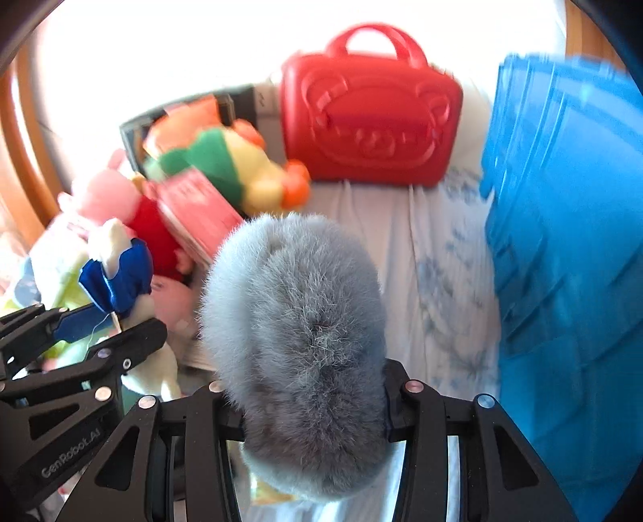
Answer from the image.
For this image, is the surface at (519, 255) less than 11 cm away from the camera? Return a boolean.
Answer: false
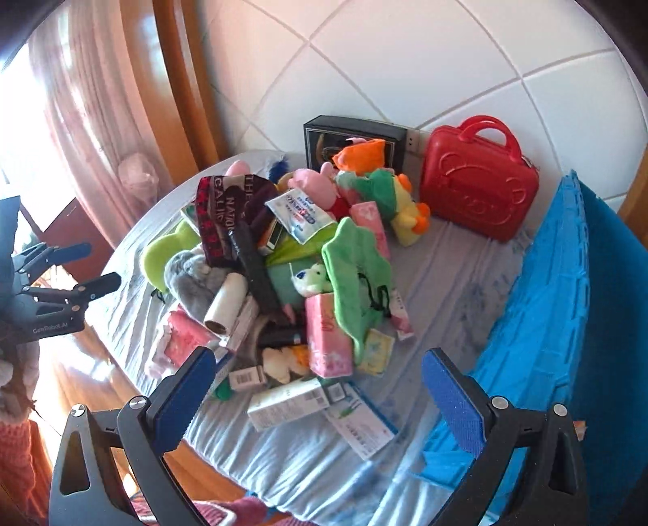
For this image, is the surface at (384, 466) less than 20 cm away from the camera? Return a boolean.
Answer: false
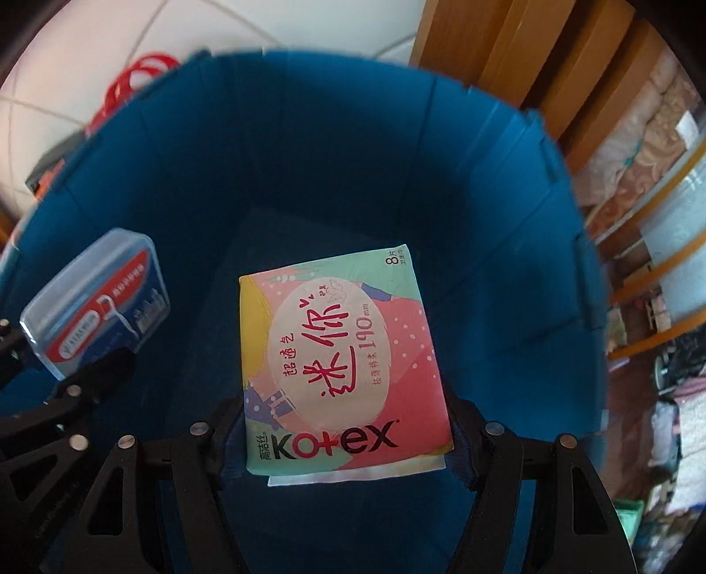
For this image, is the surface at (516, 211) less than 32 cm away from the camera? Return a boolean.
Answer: true
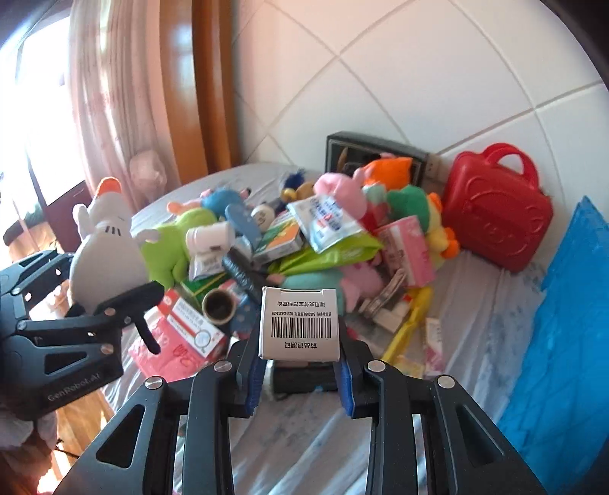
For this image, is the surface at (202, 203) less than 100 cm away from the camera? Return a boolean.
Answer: true
